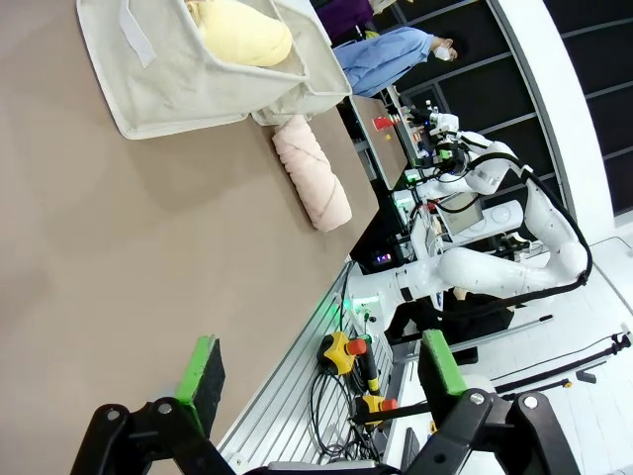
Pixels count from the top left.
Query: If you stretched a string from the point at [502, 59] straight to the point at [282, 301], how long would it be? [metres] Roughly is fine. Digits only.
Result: 4.3
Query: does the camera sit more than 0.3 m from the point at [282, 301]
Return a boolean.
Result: True
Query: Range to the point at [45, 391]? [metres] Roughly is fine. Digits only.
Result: 0.2
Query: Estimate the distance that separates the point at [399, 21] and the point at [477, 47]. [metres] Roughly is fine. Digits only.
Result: 1.0
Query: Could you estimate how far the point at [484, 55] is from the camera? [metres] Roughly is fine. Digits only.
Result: 3.5
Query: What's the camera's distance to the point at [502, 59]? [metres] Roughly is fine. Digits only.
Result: 3.4
